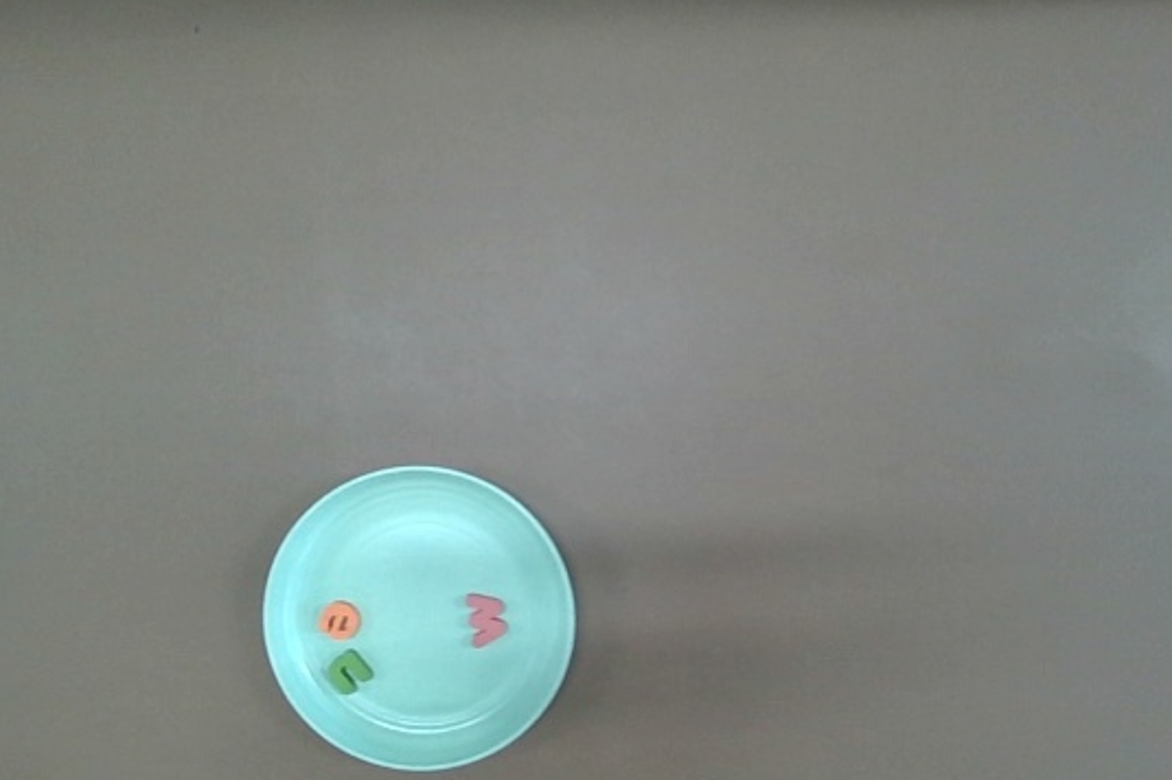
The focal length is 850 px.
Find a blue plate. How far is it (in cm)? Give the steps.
Location: (419, 590)
Opposite edges: (309, 509), (526, 726)
Apparent span = √((526 - 309)² + (726 - 509)²) = 307 px
True span ≈ 19.6 cm
Distance from the camera = focal length × true span / apparent span = 850 × 19.6 / 307 = 54.3 cm
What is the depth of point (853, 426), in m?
0.553
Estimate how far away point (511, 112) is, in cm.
53.5
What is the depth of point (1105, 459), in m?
0.555
